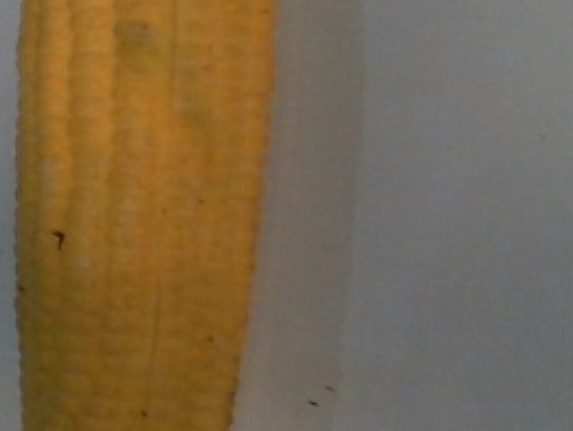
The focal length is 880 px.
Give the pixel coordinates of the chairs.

not in view

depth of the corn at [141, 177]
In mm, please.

151

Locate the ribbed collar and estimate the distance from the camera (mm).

ribbed collar not found

